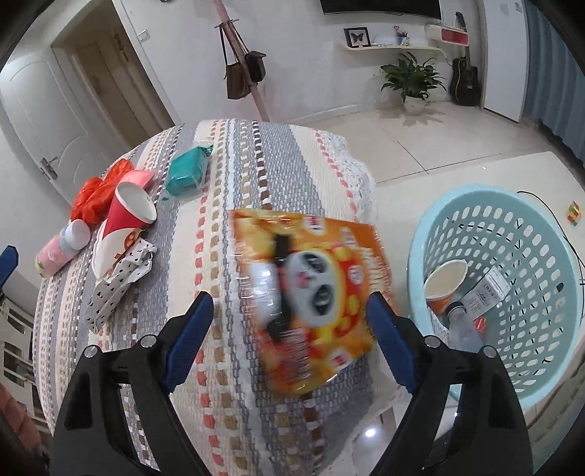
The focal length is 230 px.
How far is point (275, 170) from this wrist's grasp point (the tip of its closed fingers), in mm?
102

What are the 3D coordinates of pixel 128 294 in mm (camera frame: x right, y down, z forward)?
(-139, 48, 150)

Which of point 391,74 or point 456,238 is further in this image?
point 391,74

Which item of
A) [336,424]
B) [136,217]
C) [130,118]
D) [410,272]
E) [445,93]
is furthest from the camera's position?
[130,118]

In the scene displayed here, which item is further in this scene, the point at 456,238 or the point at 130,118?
the point at 130,118

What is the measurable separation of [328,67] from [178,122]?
1259 mm

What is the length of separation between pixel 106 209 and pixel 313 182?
278 mm

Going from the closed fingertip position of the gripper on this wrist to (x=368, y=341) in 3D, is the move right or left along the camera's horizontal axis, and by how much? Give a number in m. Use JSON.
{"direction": "right", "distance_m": 0.038}

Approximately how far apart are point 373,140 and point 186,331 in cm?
158.4

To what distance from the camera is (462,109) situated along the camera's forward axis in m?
1.408

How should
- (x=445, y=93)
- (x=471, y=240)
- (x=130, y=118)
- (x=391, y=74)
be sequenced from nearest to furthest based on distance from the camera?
(x=471, y=240) → (x=391, y=74) → (x=445, y=93) → (x=130, y=118)

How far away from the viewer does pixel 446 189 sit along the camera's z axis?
1.687 ft

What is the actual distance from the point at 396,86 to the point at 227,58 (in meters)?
1.255

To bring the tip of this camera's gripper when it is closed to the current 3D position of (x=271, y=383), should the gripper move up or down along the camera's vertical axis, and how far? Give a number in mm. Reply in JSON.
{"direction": "down", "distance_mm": 34}

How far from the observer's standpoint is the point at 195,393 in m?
0.097

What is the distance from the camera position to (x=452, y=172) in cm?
54.3

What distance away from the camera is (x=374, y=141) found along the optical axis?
4.455ft

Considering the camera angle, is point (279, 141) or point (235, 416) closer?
point (235, 416)

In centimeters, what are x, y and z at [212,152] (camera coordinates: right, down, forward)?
(-8.7, -9.3, 22.2)

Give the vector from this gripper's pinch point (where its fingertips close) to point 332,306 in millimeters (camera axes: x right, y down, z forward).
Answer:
(18, -4, -28)

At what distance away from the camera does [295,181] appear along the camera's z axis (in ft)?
0.543

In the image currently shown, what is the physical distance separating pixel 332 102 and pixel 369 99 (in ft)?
1.070

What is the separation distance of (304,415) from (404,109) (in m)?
2.116

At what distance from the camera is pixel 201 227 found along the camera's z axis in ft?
0.538

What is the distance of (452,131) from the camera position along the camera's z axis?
1260 mm

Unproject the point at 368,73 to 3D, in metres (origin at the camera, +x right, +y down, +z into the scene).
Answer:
(0.614, -1.313, 1.375)

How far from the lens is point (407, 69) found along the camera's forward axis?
3.822 ft
